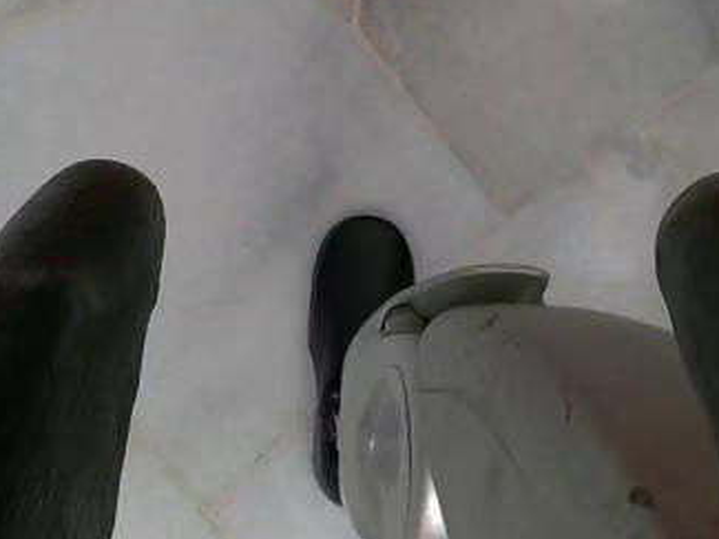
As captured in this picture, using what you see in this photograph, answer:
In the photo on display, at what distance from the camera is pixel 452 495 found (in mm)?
212

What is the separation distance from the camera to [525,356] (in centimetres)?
19.4

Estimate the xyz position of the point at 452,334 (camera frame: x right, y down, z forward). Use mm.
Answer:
(25, 17, 241)

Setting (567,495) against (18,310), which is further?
(567,495)

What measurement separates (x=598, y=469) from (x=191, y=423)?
1.702 feet

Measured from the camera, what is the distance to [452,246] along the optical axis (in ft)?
2.09

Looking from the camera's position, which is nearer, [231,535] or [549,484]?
[549,484]

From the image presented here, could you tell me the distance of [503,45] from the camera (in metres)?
0.63

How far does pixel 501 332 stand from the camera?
21.7 centimetres

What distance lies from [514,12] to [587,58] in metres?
0.06

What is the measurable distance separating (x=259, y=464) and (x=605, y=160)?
32.4 centimetres

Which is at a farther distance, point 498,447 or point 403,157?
point 403,157

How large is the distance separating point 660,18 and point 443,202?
206mm

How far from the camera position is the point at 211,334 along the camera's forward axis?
2.065 ft

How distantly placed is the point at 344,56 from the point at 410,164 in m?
0.09

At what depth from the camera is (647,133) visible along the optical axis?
0.64 metres

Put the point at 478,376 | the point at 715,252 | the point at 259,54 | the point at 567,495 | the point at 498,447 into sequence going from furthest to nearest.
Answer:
the point at 259,54, the point at 478,376, the point at 498,447, the point at 567,495, the point at 715,252

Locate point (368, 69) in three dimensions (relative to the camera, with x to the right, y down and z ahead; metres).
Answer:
(0.006, -0.140, 0.621)

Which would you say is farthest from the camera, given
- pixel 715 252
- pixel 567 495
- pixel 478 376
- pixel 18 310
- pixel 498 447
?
pixel 478 376

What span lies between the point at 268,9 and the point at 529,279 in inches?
14.79

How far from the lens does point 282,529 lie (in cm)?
64.4

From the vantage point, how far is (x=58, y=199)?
9.1cm

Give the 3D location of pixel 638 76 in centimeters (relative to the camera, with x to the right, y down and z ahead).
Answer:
(20.0, -13.9, 63.7)
